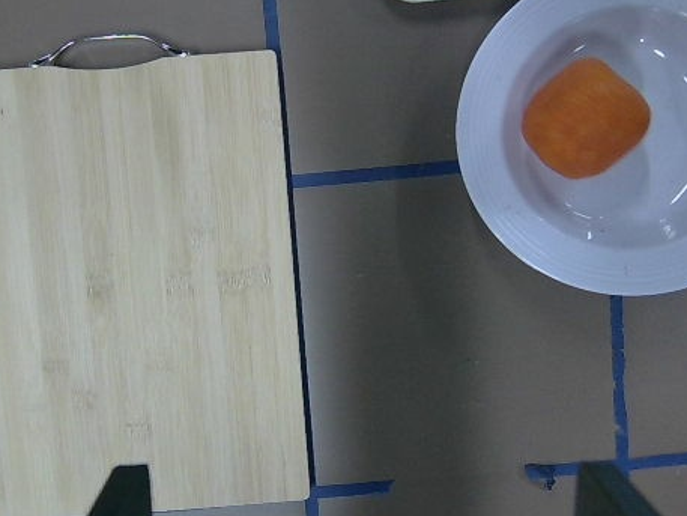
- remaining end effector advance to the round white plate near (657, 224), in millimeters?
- Looks like 360 mm.
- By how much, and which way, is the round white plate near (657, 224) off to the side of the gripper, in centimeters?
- Looks like 24.6 cm to the right.
